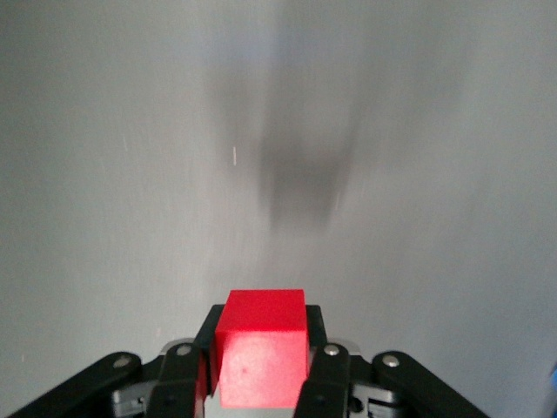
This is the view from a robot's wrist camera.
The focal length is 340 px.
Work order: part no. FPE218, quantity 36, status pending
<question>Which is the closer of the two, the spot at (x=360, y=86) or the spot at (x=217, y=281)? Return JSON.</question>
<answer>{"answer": "spot at (x=360, y=86)"}</answer>
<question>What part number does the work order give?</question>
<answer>The work order gives part number FPE218.</answer>
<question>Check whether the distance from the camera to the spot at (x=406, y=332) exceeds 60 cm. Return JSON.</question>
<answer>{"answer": false}</answer>
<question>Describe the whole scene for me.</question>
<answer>A black two-fingered gripper holds a red block between its fingers at the bottom of the view. Behind it is a plain grey surface with a slight sheen and soft, dark shadows. A small bit of something blue shows at the right edge.</answer>
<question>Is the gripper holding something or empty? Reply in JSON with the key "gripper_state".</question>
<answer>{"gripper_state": "holding something"}</answer>
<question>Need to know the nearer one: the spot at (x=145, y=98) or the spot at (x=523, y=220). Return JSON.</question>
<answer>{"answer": "spot at (x=145, y=98)"}</answer>
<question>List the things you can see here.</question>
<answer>Red block, black gripper fingers, grey surface, bit of something blue</answer>
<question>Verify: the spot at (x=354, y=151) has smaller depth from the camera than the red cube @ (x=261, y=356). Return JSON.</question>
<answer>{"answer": false}</answer>
